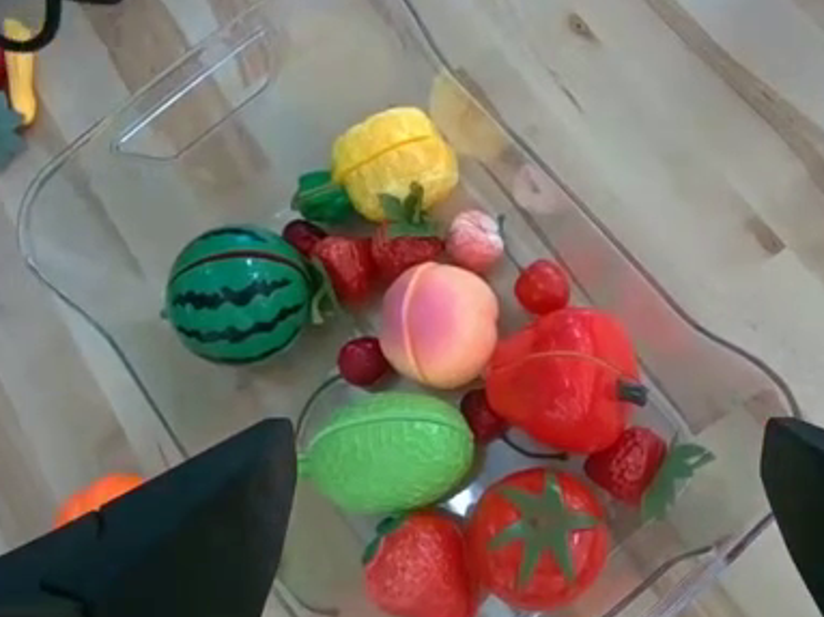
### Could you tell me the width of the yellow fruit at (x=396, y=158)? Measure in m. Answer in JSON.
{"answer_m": 0.050}

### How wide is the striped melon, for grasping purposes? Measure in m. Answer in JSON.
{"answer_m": 0.062}

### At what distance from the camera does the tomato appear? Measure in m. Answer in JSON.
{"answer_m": 0.261}

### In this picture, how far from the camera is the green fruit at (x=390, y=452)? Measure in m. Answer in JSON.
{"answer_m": 0.278}

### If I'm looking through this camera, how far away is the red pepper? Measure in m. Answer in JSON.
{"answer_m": 0.269}

